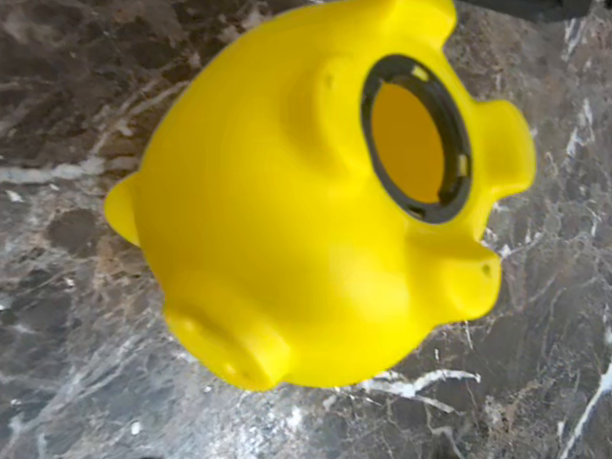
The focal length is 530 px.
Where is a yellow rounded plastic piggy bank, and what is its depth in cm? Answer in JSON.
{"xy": [327, 172], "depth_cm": 11.9}
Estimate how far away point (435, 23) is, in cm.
14.0
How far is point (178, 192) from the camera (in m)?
0.134
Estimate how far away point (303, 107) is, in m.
0.119
